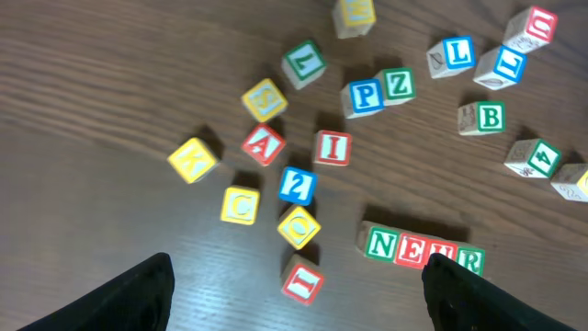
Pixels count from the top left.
> Which side should I shove the yellow block at <193, 160> from, left or right, so it slides out of the frame across the more distant side edge?
left
> With x increasing rightward in the image, would sorting the list [the yellow block at <193, 160>, the blue-lettered cube at <362, 96>] by descending x leave it unchanged?
no
> With a gradient filter shading the lower part of the frame, which of the blue-lettered cube at <362, 96> or the yellow block at <193, 160> receives heavier shading?
the yellow block
> If you swept your eyes down from the top edge of the picture, which of the yellow block at <193, 160> or the blue-lettered cube at <362, 96> would you come to first?
the blue-lettered cube
